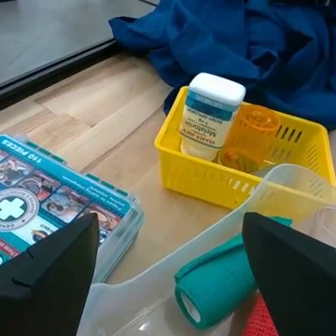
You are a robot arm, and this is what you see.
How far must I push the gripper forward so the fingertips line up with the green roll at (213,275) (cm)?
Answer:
7.0 cm.
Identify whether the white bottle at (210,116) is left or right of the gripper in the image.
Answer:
Right.
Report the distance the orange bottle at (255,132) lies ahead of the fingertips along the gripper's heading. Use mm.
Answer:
192 mm.
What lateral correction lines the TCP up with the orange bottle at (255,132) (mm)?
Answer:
96 mm to the right.
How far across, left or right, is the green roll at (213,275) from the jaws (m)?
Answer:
0.035 m to the right.
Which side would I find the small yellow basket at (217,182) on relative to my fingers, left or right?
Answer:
Right.
